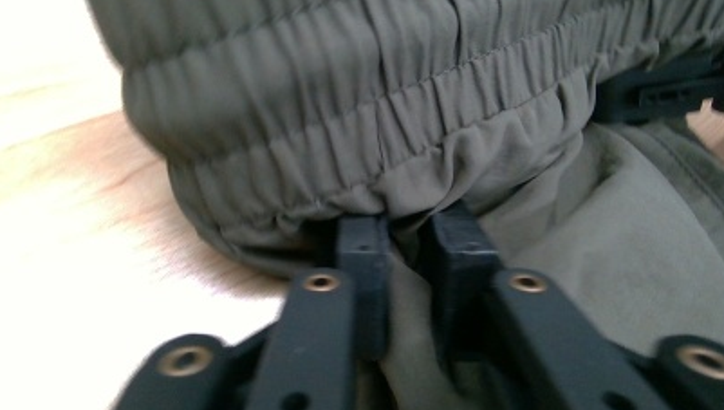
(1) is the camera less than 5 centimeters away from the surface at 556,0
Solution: No.
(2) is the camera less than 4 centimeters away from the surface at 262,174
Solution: No.
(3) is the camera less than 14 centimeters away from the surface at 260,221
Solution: Yes.
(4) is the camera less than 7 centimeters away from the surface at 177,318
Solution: No.
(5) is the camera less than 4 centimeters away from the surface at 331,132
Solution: No.
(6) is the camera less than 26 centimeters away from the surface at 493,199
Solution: Yes.
